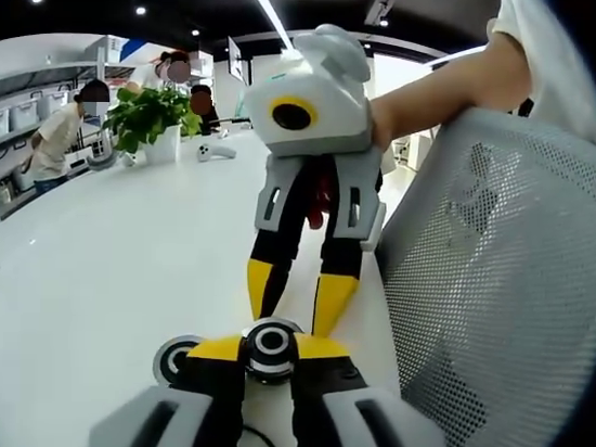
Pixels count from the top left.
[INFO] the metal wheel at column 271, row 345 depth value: 117 mm
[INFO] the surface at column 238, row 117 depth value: 1879 mm
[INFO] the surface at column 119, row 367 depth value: 96 mm
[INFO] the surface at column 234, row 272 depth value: 202 mm
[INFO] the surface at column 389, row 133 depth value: 188 mm
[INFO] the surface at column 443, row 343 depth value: 125 mm
